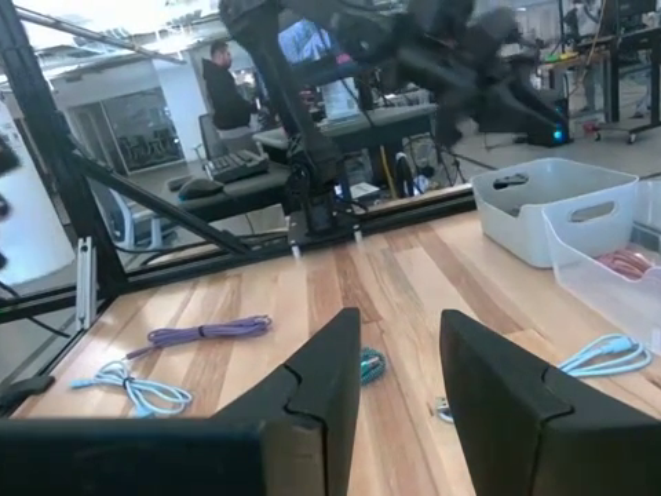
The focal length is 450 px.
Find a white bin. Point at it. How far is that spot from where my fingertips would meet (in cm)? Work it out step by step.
Where the fingertips would meet: pixel (405, 332), depth ≈ 10.9 cm
White bin: pixel (580, 199), depth ≈ 48.5 cm
Forward = object depth − fingertip depth = 48.5 − 10.9 = 37.6 cm
Right of the fingertips ≈ 22.4 cm
Down from the fingertips ≈ -7.9 cm
Total distance = √(forward² + right² + down²) = √(37.6² + 22.4² + (-7.9)²) = 44.5 cm
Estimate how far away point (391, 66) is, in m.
0.556
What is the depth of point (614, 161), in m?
3.682
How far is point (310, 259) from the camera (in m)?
0.724
